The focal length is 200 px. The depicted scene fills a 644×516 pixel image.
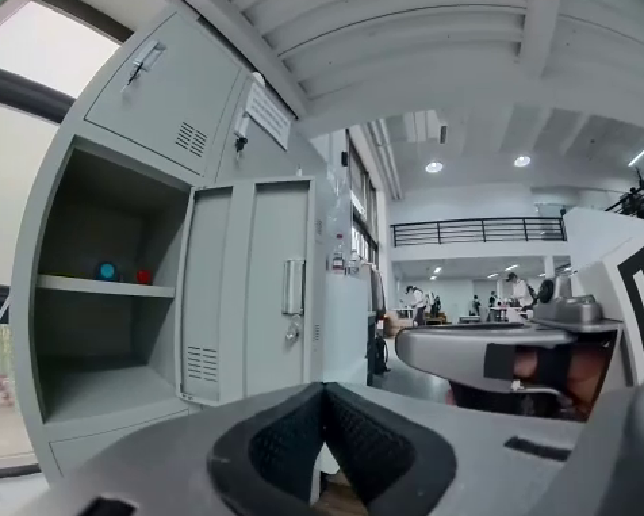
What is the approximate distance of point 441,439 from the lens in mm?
41

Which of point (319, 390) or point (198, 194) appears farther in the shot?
point (198, 194)

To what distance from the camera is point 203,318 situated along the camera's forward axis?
323 millimetres

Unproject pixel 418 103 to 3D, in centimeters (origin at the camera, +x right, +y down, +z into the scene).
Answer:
(74.0, -121.7, 133.9)

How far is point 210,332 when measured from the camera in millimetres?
315

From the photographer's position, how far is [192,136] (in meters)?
0.370

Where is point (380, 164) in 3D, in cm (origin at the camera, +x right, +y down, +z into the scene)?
(164.5, -266.1, 551.2)

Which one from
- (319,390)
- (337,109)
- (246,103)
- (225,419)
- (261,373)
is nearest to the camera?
(225,419)

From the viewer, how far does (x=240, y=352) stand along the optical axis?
0.976ft

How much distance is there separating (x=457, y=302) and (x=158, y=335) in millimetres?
7191

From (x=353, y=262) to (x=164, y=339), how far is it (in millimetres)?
1027

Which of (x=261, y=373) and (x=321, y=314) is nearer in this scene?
(x=261, y=373)

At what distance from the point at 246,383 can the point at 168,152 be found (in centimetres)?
45.3

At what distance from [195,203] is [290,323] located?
31.1 cm

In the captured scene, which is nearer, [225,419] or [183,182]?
[225,419]

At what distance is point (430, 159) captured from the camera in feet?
17.501

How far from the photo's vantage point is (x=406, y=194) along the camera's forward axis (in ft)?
21.290

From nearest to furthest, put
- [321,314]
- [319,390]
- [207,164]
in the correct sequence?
[319,390]
[207,164]
[321,314]

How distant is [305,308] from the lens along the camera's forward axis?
30.7cm

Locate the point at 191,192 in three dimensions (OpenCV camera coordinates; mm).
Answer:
(-262, -137, 370)

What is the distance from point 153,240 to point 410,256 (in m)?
6.269

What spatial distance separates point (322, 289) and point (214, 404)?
2.120 ft

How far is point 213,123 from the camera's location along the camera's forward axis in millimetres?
417
